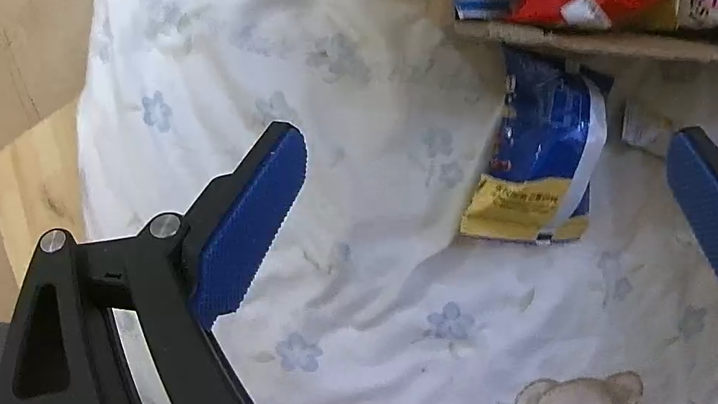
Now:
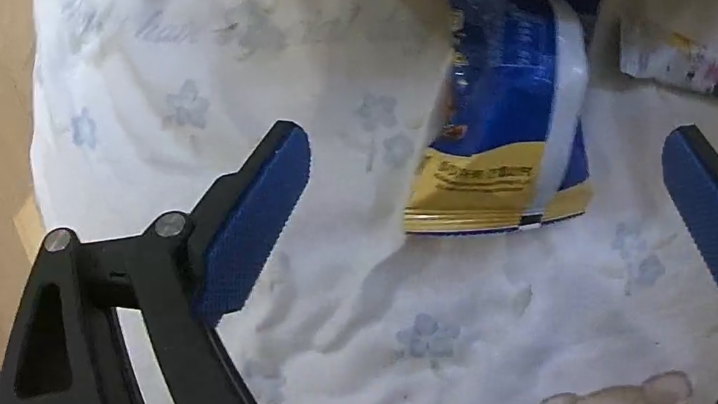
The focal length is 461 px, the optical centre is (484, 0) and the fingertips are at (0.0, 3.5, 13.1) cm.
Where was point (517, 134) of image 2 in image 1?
[554, 172]
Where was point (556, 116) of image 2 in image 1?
[581, 164]
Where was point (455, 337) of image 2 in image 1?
[471, 324]
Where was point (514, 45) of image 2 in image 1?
[561, 109]
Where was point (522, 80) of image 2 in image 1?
[565, 135]
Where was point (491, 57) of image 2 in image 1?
[542, 116]
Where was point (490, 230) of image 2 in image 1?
[516, 240]
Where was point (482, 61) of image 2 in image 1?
[532, 117]
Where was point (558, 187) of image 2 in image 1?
[570, 215]
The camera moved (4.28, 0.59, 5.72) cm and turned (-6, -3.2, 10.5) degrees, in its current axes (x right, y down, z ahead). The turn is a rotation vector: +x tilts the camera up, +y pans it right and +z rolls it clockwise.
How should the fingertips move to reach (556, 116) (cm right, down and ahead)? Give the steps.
Same point in image 1: (581, 164)
Lens distortion: too large to triangulate
Depth by eye ≈ 14.1 cm
Right of the camera ≈ 2.3 cm
Down from the camera ≈ 3.7 cm
Offset = (right, down, depth) - fingertips = (2.3, 3.7, 14.1) - (0.0, 3.5, 13.1) = (2.3, 0.2, 1.0) cm
Would the fingertips close on that exact spot? maybe
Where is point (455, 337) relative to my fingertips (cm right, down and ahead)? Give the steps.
Same point in image 1: (471, 324)
Lens distortion: too large to triangulate
Depth by eye ≈ 14.1 cm
Right of the camera ≈ -1.1 cm
Down from the camera ≈ 12.9 cm
Offset = (right, down, depth) - fingertips = (-1.1, 12.9, 14.1) - (0.0, 3.5, 13.1) = (-1.1, 9.4, 1.0) cm
Would the fingertips close on that exact spot? no
